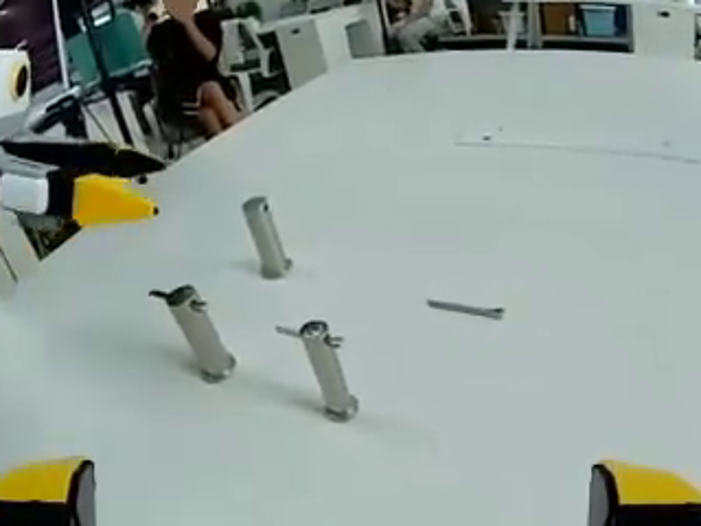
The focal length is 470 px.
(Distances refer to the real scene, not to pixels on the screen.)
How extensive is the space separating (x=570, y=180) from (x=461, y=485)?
32.1 centimetres

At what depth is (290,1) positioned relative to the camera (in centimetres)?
532.6

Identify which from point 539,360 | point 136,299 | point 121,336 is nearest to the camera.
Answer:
point 539,360

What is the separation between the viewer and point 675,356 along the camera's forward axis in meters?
0.218

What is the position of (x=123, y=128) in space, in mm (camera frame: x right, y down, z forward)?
(-972, -588, 1771)

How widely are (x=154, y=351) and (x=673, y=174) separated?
0.501m

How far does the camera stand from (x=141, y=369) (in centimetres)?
30.5

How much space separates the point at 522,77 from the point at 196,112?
71.13 inches

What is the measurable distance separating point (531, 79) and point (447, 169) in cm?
38.3

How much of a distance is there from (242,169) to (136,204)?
1.142 ft

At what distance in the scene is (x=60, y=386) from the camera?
0.301 m

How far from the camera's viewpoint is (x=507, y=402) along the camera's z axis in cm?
22.8

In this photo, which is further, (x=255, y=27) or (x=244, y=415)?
(x=255, y=27)

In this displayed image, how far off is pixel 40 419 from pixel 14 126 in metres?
0.214

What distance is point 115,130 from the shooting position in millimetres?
1897

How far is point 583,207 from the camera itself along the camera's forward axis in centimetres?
36.4

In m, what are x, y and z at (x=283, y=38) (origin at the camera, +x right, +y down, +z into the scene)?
(-0.510, -1.794, 3.362)

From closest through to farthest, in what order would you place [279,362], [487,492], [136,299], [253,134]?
[487,492] → [279,362] → [136,299] → [253,134]

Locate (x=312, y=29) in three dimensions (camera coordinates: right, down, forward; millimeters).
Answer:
(-271, -1793, 3233)

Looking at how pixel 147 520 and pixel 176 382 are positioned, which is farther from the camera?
pixel 176 382

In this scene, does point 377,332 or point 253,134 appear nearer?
point 377,332

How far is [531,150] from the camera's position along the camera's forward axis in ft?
1.562

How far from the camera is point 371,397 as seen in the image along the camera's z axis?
25.0 centimetres
